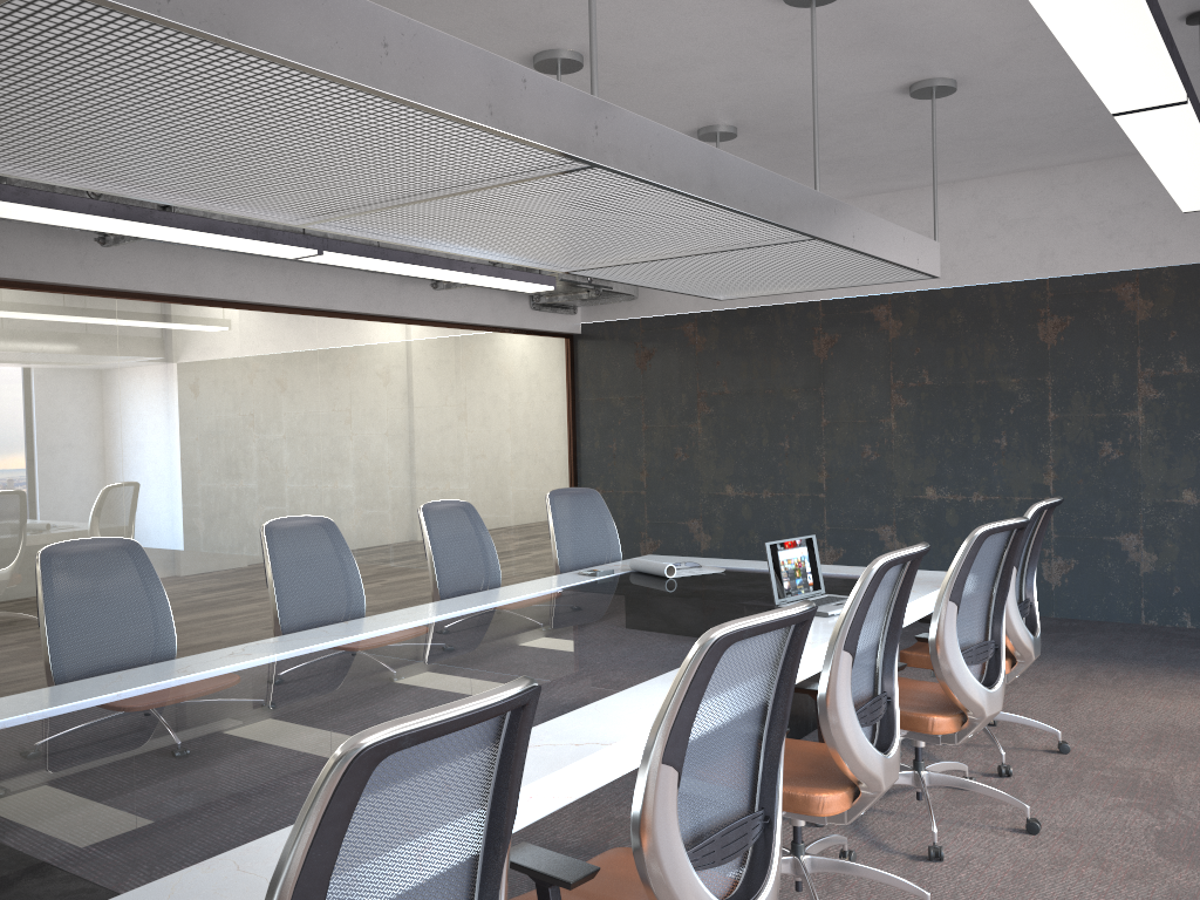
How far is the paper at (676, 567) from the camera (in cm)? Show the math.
Endpoints: (628, 563), (724, 572)
True size ~ 51.2 cm
Apparent size = sqrt((724 - 628)**2 + (572 - 563)**2) = 96 px
Focal length ~ 1040 px
Distance = focal length * true size / apparent size = 1040 * 51.2 / 96 = 554.7 cm
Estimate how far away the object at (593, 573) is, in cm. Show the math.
Endpoints: (579, 573), (614, 573)
True size ~ 18.6 cm
Apparent size = 614 - 579 = 35 px
Distance = focal length * true size / apparent size = 1040 * 18.6 / 35 = 552.7 cm
